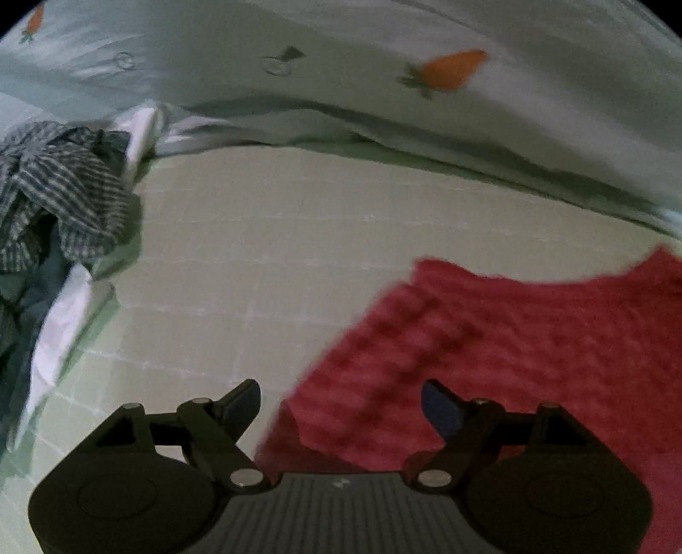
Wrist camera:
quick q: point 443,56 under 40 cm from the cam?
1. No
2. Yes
2.
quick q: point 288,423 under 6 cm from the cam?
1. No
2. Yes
1.
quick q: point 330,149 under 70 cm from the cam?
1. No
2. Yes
2.
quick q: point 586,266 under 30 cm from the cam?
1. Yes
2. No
1.
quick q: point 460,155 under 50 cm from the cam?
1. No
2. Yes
2.
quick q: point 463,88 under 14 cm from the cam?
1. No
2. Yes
1.
